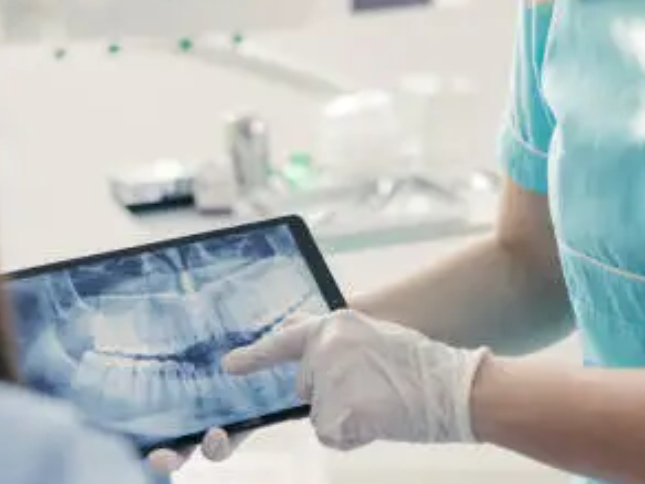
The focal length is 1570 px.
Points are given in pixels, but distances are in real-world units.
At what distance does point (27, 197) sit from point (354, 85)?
0.50 m

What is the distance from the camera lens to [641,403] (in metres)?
1.15

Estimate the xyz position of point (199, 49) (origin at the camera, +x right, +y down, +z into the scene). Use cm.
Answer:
(-17, -26, 210)

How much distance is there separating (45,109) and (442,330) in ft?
3.06

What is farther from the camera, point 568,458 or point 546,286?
point 546,286

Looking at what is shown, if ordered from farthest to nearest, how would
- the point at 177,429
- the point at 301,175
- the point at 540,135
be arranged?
the point at 301,175
the point at 540,135
the point at 177,429

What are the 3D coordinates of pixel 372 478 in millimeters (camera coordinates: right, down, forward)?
(61, 290, 1943)

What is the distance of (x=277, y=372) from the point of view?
1.24m

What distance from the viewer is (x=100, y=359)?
1.21m

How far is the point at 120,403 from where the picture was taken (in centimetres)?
118

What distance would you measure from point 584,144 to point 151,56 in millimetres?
1054

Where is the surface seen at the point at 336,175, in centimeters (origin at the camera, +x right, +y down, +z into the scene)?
(2, -9, 210)

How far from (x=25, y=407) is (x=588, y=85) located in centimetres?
83

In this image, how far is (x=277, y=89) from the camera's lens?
7.55 feet

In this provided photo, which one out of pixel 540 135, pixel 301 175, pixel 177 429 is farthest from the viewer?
pixel 301 175

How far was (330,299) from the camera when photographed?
1.27 m

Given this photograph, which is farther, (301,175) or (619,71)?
(301,175)

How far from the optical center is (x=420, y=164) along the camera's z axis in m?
2.14

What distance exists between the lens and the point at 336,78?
2285 millimetres

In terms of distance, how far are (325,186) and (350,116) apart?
0.33ft

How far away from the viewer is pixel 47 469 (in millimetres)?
561

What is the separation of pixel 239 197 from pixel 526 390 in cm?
88
